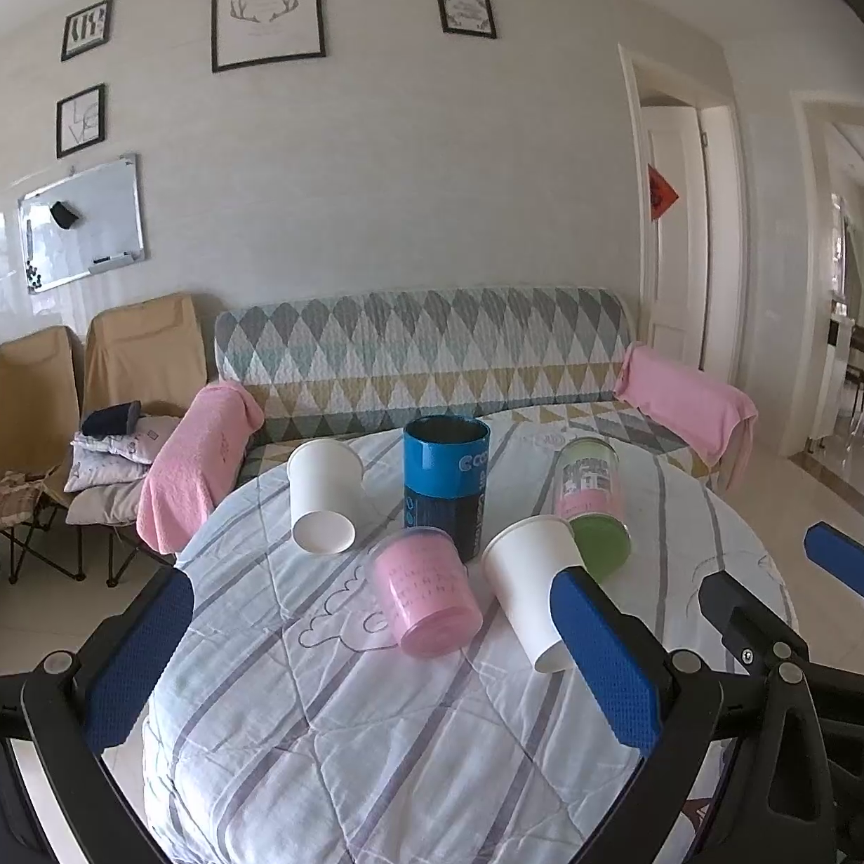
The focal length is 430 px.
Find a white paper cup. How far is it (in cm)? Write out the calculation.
Pixel: (326, 469)
Endpoints: (324, 439), (324, 554)
Size in the image = 554 - 439 = 115 px
Real size ≈ 10.3 cm
Distance from the camera = focal length · real size / size in the image = 430 · 10.3 / 115 = 38.5 cm
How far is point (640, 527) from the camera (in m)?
0.34
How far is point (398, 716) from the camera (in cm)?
21.3
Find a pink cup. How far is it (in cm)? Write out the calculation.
Pixel: (419, 577)
Endpoints: (383, 610), (466, 574)
Size in the image = √((466 - 383)² + (610 - 574)²) = 90 px
Real size ≈ 5.7 cm
Distance from the camera = focal length · real size / size in the image = 430 · 5.7 / 90 = 27.2 cm
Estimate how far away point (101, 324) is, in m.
1.37
